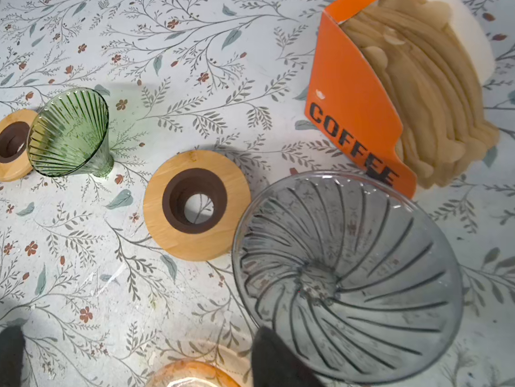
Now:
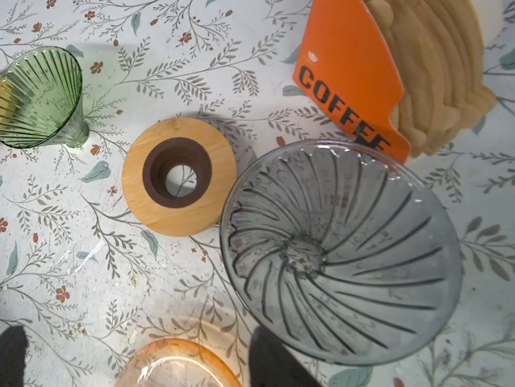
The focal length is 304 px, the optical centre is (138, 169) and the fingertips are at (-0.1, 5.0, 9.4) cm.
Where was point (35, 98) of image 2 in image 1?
[66, 132]
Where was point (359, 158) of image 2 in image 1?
[362, 188]
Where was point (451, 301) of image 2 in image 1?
[454, 323]
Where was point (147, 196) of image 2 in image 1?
[166, 222]
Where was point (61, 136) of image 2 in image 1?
[88, 166]
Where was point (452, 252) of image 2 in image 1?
[453, 277]
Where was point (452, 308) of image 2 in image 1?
[455, 330]
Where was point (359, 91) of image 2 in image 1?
[364, 126]
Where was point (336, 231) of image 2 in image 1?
[347, 258]
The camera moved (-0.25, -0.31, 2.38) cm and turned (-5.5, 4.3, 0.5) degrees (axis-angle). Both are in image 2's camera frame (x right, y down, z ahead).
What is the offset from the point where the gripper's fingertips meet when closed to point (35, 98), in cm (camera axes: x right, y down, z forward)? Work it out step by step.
Match in image 1: (66, 132)
Lens distortion: small
With the camera's turn undone = (66, 132) rotated by (5.5, -4.3, -0.5) degrees = (40, 102)
Shift in x = 40 - 35 = 5 px, too small to triangulate
Depth ≈ 30.8 cm
Right of the camera ≈ -10.4 cm
Down from the camera ≈ -6.8 cm
Offset = (right, down, depth) - fingertips = (-10.4, -6.8, 30.8) - (-0.1, 5.0, 9.4) = (-10.3, -11.8, 21.4) cm
Between the fingers? no
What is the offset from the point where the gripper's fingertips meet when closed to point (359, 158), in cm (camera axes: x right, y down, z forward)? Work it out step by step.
Match in image 1: (362, 188)
Lens distortion: small
With the camera's turn undone = (362, 188) rotated by (5.5, -4.3, -0.5) degrees = (328, 157)
Shift in x = 328 - 359 = -31 px
Pixels from centre = 328 - 138 = 190 px
Depth = (focal length × move right - pixels from centre × move ahead) / shift = (304 × (-0.25) - 190 × 2.38) / (-31) = (-76 - 452.2) / (-31) = -528.2 / (-31) = 17.0 cm
Right of the camera = (x - centre x) × depth / focal length = (359 - 138) × 17.0 / 304 = 12.4 cm
Down from the camera = (y - centre y) × depth / focal length = (158 - 169) × 17.0 / 304 = -0.6 cm
Offset = (right, down, depth) - fingertips = (12.4, -0.6, 17.0) - (-0.1, 5.0, 9.4) = (12.5, -5.6, 7.6) cm
Between the fingers? no
